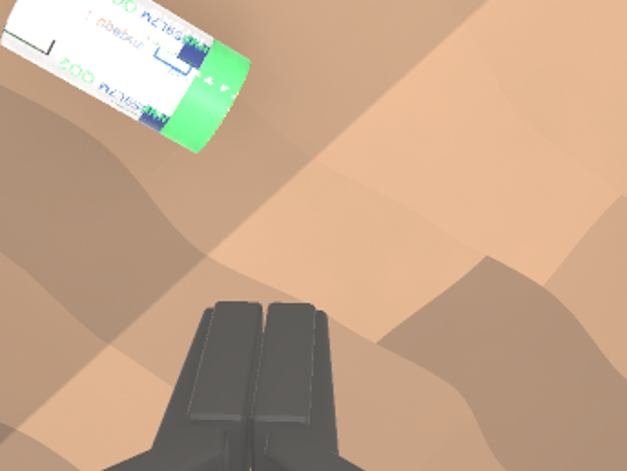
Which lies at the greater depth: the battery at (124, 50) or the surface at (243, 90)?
the surface at (243, 90)
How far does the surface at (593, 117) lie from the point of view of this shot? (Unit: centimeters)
20.5cm
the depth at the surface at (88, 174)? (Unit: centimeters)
21.1cm
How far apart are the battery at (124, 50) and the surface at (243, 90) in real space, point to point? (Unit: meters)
0.039m
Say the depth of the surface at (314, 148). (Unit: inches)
8.2in
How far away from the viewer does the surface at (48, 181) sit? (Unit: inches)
8.3in
